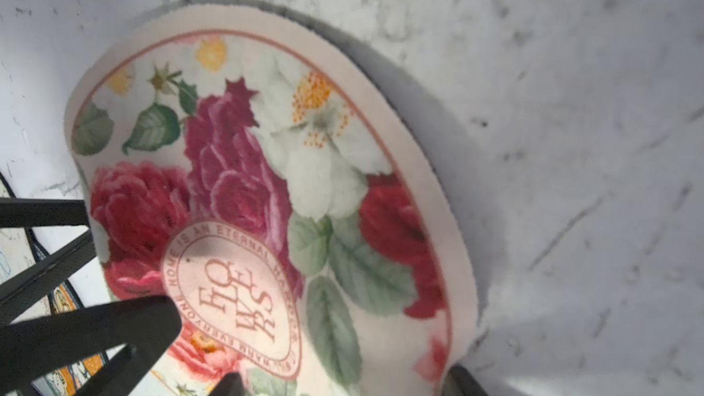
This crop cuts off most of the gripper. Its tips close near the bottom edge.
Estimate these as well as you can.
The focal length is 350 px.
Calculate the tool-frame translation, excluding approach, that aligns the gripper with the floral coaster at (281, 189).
left: 1.8 centimetres, then up: 4.5 centimetres
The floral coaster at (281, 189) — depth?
around 9.7 centimetres
